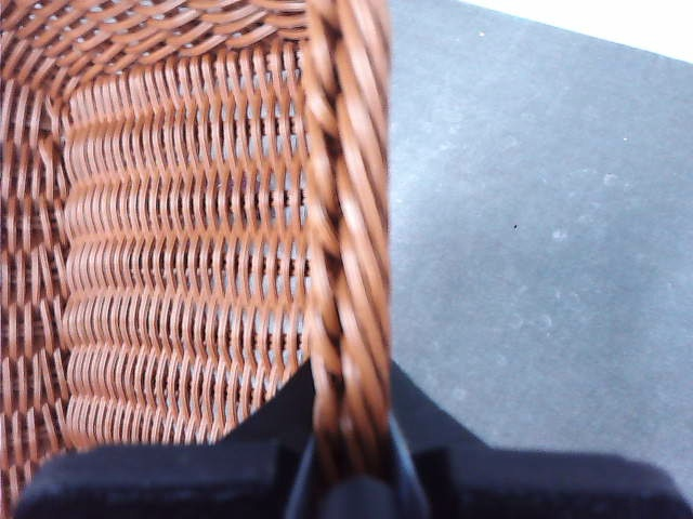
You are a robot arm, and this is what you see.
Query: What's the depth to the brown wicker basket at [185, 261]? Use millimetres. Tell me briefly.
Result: The brown wicker basket at [185, 261] is at a depth of 196 millimeters.
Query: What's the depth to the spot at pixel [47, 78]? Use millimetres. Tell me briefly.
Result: The spot at pixel [47, 78] is at a depth of 221 millimeters.
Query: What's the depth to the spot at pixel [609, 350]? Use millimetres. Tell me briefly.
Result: The spot at pixel [609, 350] is at a depth of 407 millimeters.
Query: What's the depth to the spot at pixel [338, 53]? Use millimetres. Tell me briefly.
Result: The spot at pixel [338, 53] is at a depth of 86 millimeters.
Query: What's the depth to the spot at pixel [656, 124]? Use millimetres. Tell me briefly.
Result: The spot at pixel [656, 124] is at a depth of 511 millimeters.
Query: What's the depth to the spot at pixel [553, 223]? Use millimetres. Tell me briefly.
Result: The spot at pixel [553, 223] is at a depth of 471 millimeters.
